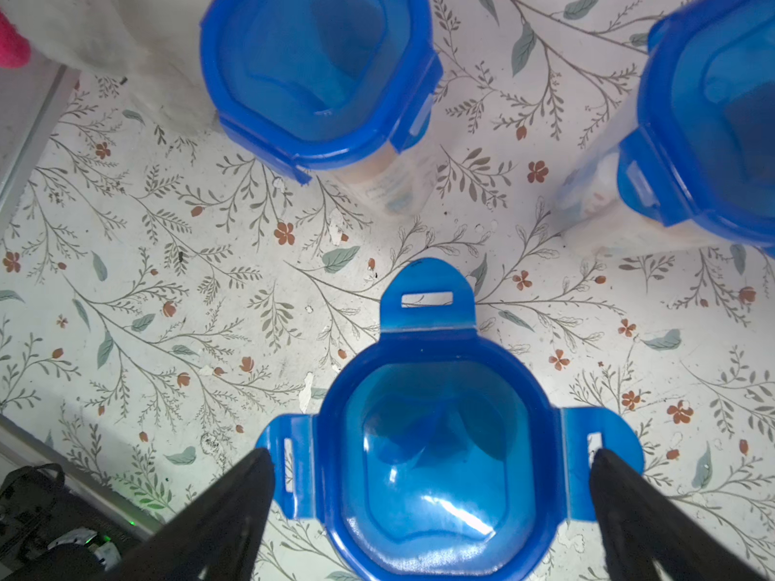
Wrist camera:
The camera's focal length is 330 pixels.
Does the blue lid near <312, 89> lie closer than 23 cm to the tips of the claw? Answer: yep
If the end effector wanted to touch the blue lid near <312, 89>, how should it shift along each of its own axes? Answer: left: 4.7 cm; up: 9.4 cm; forward: 7.7 cm
